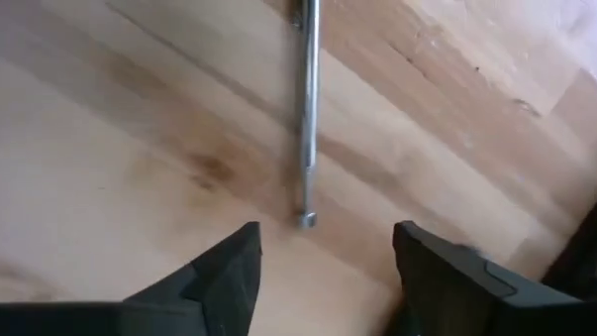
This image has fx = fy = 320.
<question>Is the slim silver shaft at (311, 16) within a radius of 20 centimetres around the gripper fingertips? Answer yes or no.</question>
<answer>yes</answer>
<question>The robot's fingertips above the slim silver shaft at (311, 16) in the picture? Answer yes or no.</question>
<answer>no</answer>
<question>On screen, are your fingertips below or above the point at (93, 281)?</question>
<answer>above</answer>
